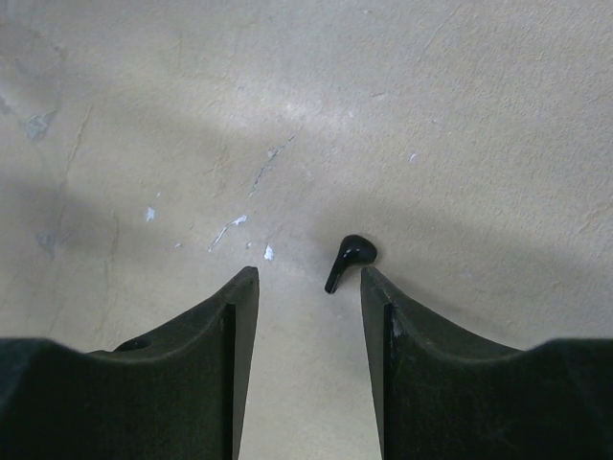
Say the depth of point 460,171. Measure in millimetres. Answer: 151 mm
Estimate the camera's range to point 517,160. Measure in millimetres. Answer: 144 mm
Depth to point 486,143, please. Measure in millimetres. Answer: 146 mm
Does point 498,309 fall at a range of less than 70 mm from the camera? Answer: no
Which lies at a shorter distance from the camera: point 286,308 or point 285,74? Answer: point 285,74
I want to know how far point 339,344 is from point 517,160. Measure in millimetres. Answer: 114 mm
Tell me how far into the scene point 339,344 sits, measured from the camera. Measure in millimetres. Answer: 187 mm
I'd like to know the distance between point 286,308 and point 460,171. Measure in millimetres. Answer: 104 mm
